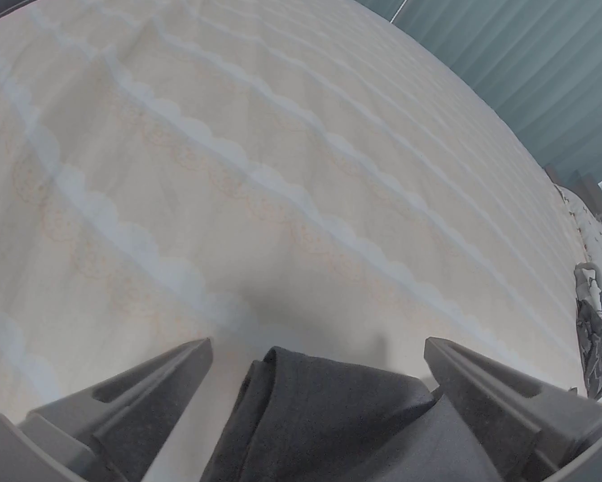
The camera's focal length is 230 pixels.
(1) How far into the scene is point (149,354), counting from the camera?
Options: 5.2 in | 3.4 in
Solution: 3.4 in
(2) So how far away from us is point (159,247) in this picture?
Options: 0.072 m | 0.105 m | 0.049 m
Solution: 0.105 m
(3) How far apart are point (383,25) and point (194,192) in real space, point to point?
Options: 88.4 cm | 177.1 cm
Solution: 88.4 cm
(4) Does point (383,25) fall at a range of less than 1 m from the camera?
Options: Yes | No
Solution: Yes
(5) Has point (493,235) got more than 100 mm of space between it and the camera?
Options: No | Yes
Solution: Yes
